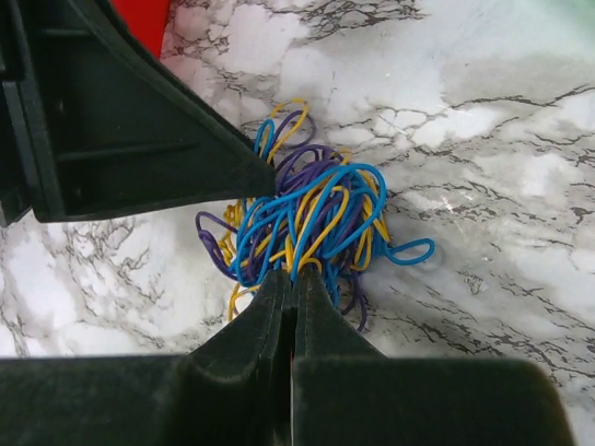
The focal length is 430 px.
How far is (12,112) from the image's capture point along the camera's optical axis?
0.135 meters

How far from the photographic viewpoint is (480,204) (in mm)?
160

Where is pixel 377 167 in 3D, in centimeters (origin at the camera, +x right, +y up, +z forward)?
(3.5, 2.4, 18.8)

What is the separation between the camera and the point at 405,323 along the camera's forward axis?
6.73 inches

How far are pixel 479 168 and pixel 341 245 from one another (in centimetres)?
6.1

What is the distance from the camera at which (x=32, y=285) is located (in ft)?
1.197

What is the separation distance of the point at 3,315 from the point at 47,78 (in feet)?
1.096

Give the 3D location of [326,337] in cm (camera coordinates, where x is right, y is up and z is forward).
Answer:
(0.6, -2.3, 8.6)

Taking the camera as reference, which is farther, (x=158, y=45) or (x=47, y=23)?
(x=158, y=45)

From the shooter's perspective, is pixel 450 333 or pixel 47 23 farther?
pixel 450 333

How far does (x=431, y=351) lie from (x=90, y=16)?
163mm

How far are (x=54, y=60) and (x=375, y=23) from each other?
0.445 ft

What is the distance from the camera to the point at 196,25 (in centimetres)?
28.1

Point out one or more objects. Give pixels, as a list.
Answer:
- cables (313, 213)

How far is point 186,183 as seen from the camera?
0.561 ft

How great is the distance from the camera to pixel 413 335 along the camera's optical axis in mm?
168

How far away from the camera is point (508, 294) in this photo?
0.150 m
